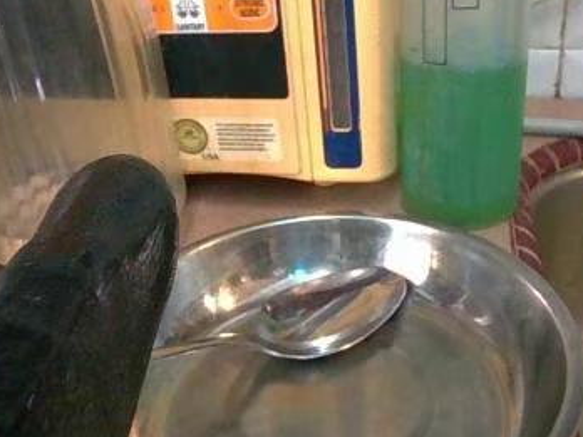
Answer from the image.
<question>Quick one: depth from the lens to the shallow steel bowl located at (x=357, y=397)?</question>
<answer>Approx. 24.3 centimeters</answer>
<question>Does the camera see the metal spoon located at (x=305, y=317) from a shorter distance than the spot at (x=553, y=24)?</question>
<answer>Yes</answer>
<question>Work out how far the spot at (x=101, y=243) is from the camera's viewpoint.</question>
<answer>Approx. 8.0 centimeters</answer>
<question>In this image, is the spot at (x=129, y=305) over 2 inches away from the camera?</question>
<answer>Yes</answer>
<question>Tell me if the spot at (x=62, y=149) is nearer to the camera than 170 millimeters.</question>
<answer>No</answer>
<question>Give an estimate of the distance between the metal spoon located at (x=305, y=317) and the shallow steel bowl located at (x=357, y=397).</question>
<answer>Approx. 4.0 centimeters</answer>
